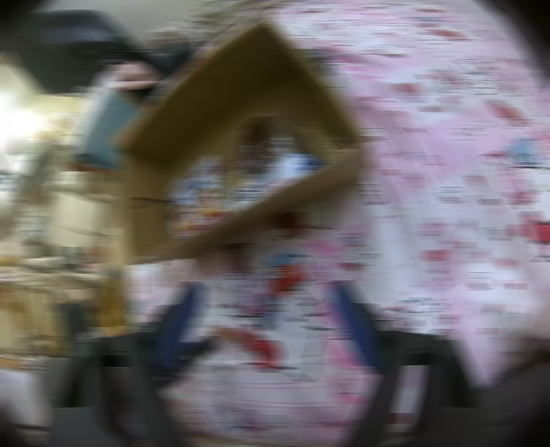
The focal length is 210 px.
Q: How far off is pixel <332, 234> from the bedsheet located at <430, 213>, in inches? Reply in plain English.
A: Approximately 3.9 in.
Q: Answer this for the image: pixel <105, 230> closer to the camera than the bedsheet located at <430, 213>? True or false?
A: false
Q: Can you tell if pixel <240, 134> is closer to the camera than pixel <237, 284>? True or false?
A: false
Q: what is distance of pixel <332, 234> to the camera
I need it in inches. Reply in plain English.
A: About 8.0 in.
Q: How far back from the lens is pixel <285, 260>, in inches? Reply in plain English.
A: Estimated at 8.8 in.
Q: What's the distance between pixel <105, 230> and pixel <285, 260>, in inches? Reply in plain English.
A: The distance is about 104.3 in.
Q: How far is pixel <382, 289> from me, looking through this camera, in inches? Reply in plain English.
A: Close to 6.2 in.
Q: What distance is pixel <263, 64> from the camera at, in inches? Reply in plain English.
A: Looks like 8.0 in.
